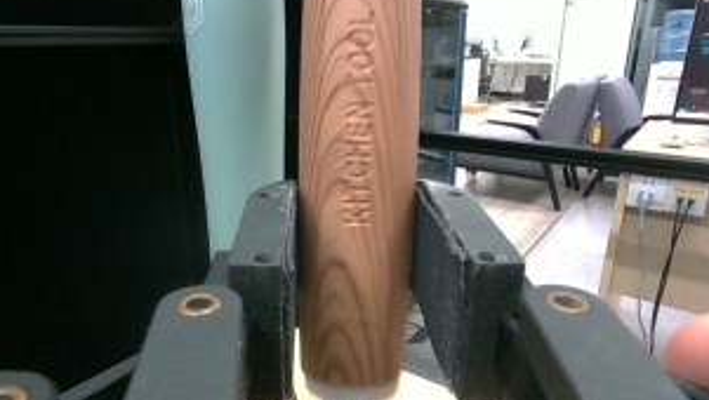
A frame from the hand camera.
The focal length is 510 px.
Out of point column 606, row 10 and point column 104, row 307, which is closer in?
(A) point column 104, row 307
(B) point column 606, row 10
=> A
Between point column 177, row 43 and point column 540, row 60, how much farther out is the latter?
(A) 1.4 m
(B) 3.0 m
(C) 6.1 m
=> B
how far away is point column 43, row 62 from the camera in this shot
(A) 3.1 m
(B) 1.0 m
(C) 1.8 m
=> B
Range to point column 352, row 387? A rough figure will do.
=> 0.1 m
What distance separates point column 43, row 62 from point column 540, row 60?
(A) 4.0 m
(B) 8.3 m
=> A
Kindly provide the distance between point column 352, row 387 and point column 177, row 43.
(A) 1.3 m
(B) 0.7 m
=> A
